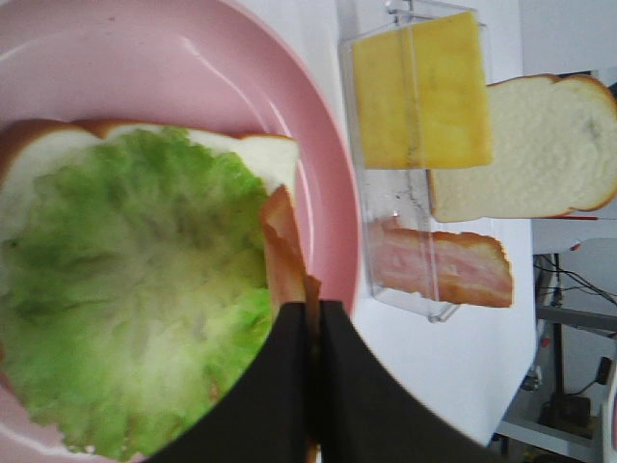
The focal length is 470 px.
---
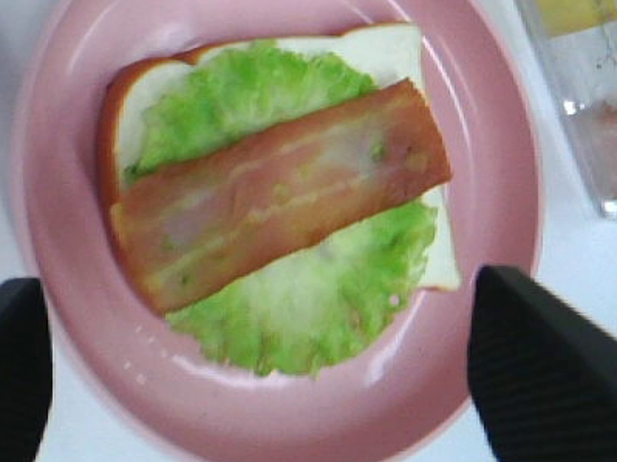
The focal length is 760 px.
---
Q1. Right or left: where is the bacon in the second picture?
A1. left

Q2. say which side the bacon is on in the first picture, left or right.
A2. right

